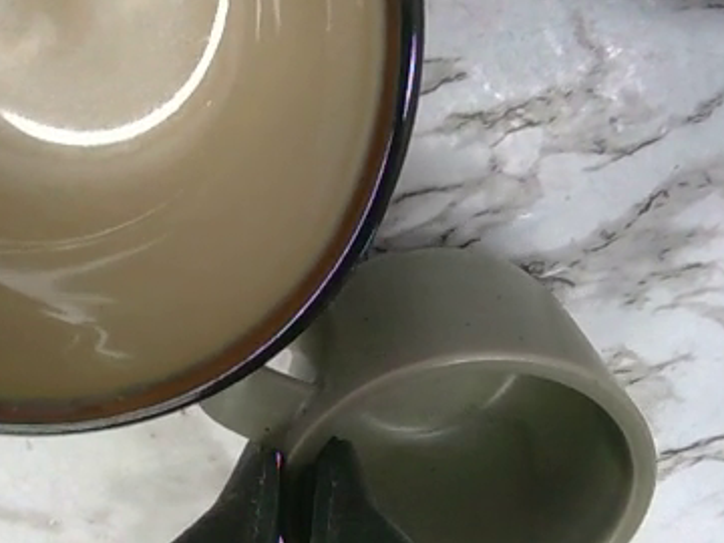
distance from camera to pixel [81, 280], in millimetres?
135 mm
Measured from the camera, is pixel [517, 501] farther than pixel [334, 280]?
yes
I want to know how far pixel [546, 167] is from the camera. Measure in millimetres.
168 mm
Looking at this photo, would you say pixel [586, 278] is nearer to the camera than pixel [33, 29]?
no
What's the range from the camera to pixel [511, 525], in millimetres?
159 mm
